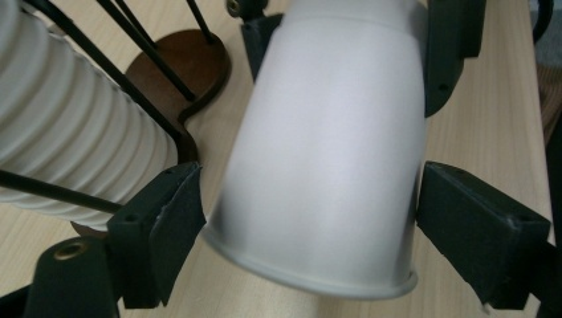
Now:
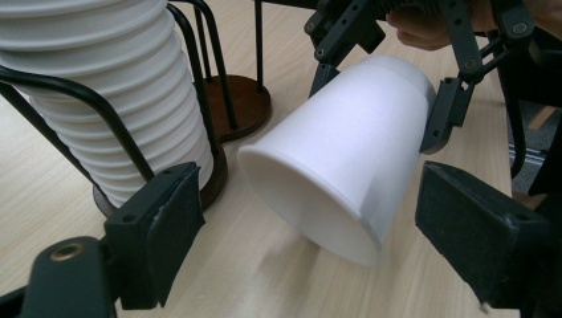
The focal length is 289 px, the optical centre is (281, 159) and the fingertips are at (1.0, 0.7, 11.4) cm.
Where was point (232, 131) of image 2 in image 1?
[190, 104]
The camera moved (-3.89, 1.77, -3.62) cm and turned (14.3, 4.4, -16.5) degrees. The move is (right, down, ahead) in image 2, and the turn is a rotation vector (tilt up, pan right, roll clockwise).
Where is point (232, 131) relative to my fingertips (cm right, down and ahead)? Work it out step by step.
Same point in image 1: (190, 104)
Lens distortion: small
Without the rotation = (190, 104) rotated by (-14.3, -4.4, 16.5) degrees = (177, 149)
Disparity in x = 177 - 232 = -55 px
Pixels from centre = 177 - 281 = -104 px
Depth = (focal length · move right - pixels from centre · move ahead) / disparity = (289 · (-3.89) - (-104) · (-3.62)) / (-55) = (-1124.21 - 376.48) / (-55) = -1500.69 / (-55) = 27.3 cm
Right of the camera = (x - centre x) · depth / focal length = (232 - 281) · 27.3 / 289 = -4.6 cm
Down from the camera = (y - centre y) · depth / focal length = (131 - 159) · 27.3 / 289 = -2.6 cm
From the fingertips = (right, down, depth) - fingertips = (-4.6, -2.6, 27.3) - (1.0, 0.7, 11.4) = (-5.6, -3.3, 15.9) cm
Between the fingers? no
